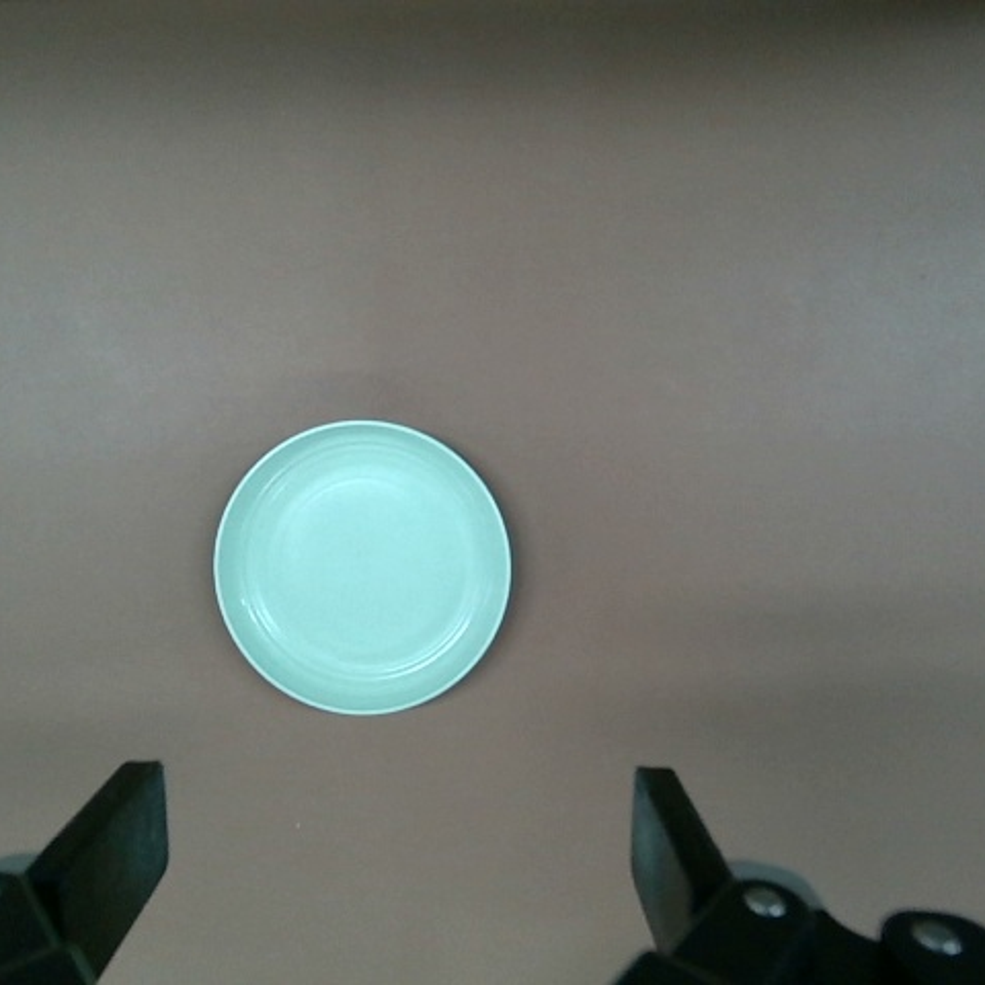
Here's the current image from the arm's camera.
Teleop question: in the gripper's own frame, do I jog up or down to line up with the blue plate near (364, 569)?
To aim directly at the blue plate near (364, 569), the end effector must shift, in its own frame, down.

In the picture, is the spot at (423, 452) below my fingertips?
No.

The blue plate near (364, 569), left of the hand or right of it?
To bring the tool in line with the blue plate near (364, 569), nudge it left.

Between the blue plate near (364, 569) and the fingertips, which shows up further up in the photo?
In the photo, the blue plate near (364, 569) appears further up.

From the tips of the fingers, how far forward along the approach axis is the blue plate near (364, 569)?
Along where the gripper points, the separation between its tips and the blue plate near (364, 569) is 38.8 cm.

